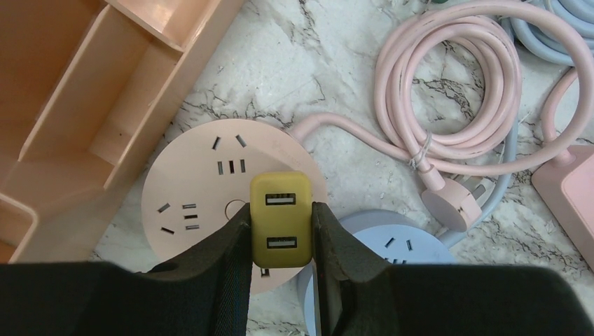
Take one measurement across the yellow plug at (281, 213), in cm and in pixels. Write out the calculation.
Physical size ≈ 4.1 cm
Endpoints: (281, 172), (281, 267)
Apparent size = 267 - 172 = 95 px
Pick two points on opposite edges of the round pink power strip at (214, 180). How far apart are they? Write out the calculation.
Physical size ≈ 9.7 cm
Endpoints: (141, 207), (303, 149)
Apparent size = √((303 - 141)² + (207 - 149)²) = 172 px
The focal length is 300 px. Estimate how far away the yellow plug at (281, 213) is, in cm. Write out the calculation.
Distance = focal length · physical size / apparent size = 300 · 4.1 / 95 = 12.9 cm
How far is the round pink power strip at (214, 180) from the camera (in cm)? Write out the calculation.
Distance = focal length · physical size / apparent size = 300 · 9.7 / 172 = 16.9 cm
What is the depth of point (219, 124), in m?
0.166
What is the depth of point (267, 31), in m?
0.190
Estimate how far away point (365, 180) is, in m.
0.213
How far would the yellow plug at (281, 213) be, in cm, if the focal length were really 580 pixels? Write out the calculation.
Distance = focal length · physical size / apparent size = 580 · 4.1 / 95 = 25.0 cm
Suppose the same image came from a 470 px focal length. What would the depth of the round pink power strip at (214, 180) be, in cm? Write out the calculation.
Distance = focal length · physical size / apparent size = 470 · 9.7 / 172 = 26.5 cm
